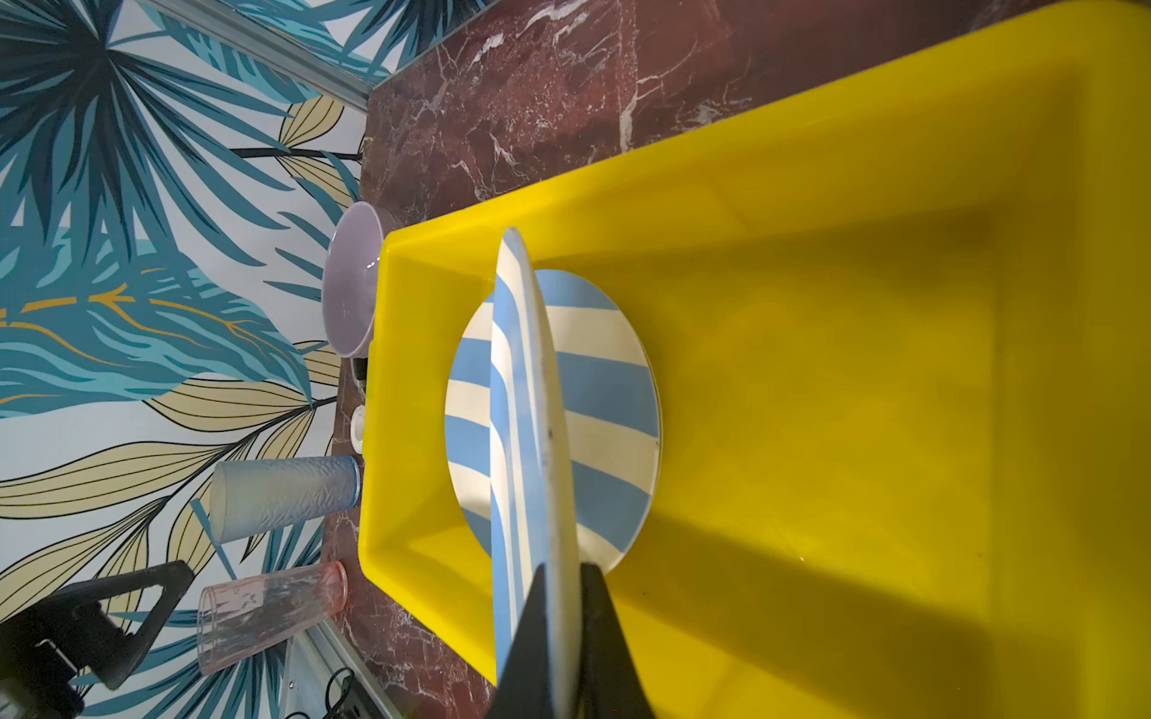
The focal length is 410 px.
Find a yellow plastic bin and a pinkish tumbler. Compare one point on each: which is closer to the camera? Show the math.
Yellow plastic bin: at (869, 260), depth ≈ 19.3 cm
Pinkish tumbler: at (258, 610), depth ≈ 46.8 cm
Compare the depths: 19.3 < 46.8
Answer: yellow plastic bin
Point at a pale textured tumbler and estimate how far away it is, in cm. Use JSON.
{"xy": [265, 492], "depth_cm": 45.4}
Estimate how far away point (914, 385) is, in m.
0.18
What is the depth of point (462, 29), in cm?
44.7
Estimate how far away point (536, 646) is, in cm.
6.8
